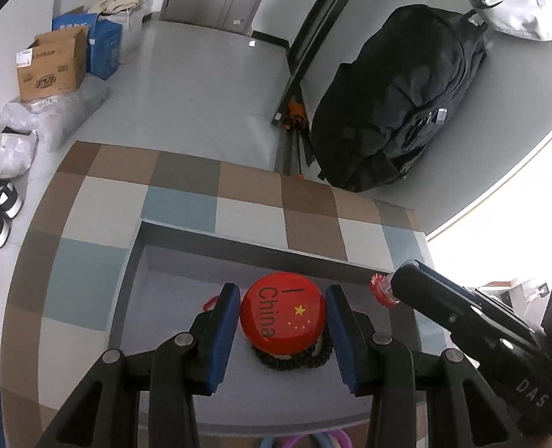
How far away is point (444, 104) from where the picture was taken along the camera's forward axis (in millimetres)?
321

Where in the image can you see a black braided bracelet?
(294,360)

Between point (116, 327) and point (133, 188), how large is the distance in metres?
0.136

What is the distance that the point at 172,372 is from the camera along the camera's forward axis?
60 millimetres

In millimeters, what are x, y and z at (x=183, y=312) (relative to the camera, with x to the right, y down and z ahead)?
(-63, 59, 154)

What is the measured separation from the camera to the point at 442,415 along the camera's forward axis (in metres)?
0.044

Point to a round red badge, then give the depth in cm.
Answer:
[284, 311], 10.2 cm

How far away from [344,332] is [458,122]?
0.478 meters

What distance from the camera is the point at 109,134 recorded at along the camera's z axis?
72.1cm

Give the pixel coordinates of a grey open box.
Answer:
(152, 262)

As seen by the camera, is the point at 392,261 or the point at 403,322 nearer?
the point at 403,322

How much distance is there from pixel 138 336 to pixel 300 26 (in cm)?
246.5

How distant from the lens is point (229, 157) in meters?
0.872

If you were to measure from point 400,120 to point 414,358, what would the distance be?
40.9cm

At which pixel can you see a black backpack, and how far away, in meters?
(396, 100), 0.347 meters

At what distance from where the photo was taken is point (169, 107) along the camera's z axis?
35.73 inches

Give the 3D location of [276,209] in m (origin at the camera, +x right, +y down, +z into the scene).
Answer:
(0.000, -0.014, 0.239)

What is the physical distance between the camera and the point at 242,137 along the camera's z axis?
3.161 ft

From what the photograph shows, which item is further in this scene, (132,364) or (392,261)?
(392,261)

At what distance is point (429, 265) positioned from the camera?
0.929 feet

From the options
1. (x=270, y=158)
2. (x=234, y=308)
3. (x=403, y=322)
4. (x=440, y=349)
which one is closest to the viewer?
(x=234, y=308)
